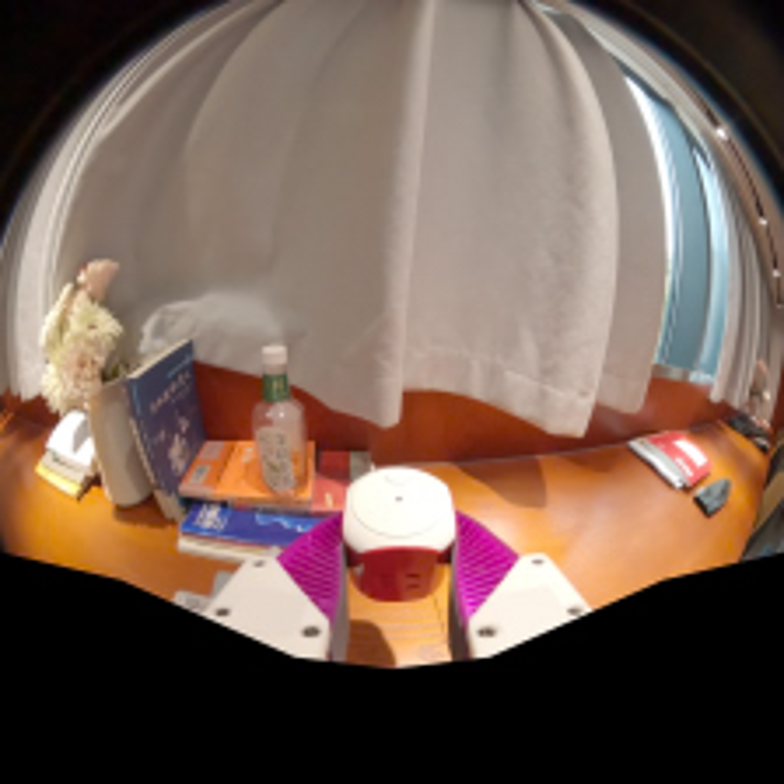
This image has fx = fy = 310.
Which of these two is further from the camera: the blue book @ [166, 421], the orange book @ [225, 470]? The orange book.
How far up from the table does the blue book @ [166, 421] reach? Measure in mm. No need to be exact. 232 mm.
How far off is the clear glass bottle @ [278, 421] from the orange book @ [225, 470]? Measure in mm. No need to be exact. 169 mm.
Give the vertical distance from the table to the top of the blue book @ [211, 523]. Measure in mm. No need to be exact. 27 mm.
